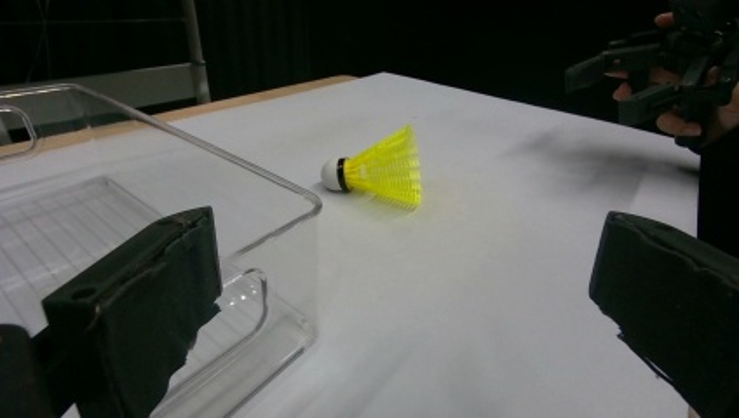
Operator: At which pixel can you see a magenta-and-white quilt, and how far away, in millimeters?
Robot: The camera can't see the magenta-and-white quilt from here.
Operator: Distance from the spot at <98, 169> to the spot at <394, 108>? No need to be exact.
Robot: ~353 mm
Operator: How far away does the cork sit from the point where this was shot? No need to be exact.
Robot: Approximately 312 mm.
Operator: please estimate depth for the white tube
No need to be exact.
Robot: I'd need a view that shows the white tube, and this one doesn't.
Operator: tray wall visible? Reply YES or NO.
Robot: YES
